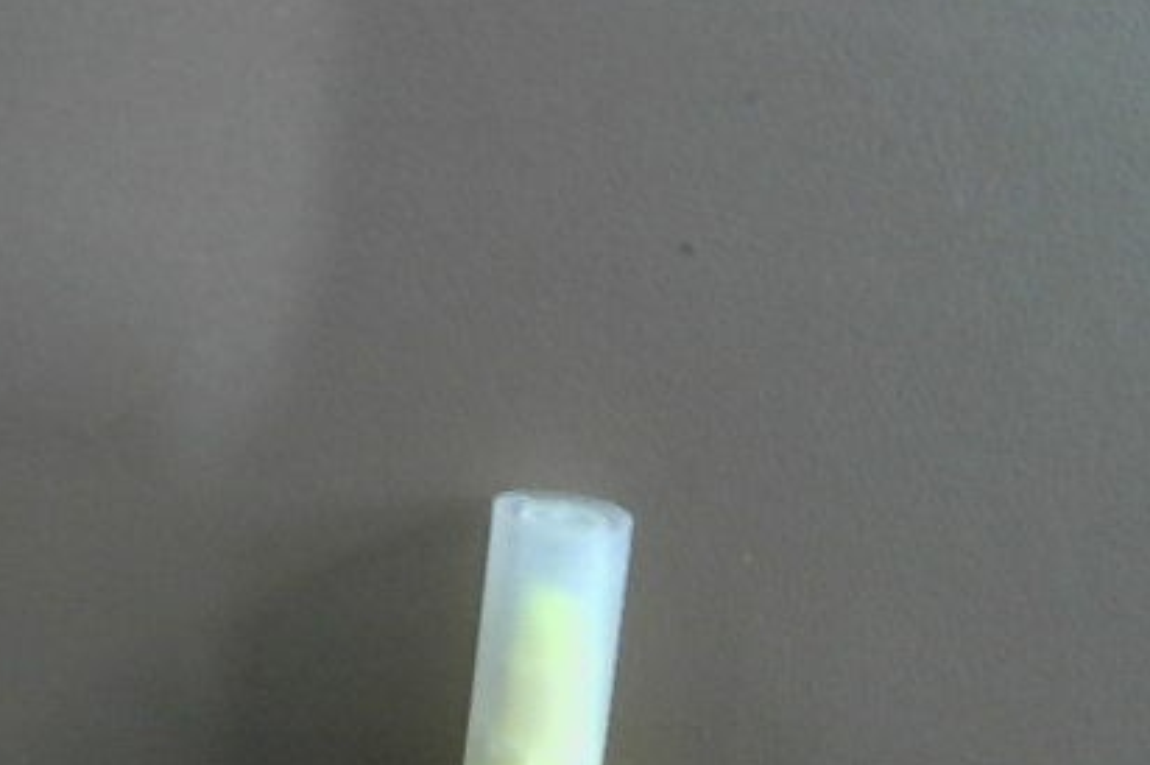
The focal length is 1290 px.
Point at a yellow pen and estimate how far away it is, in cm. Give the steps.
Position in the image: (559, 548)
Edges: (475, 684), (608, 699)
Apparent size = sqrt((608 - 475)^2 + (699 - 684)^2) = 134 px
True size ≈ 1.5 cm
Distance = focal length * true size / apparent size = 1290 * 1.5 / 134 = 14.4 cm
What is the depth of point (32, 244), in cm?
14.9
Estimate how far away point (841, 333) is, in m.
0.151
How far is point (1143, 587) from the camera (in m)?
0.153
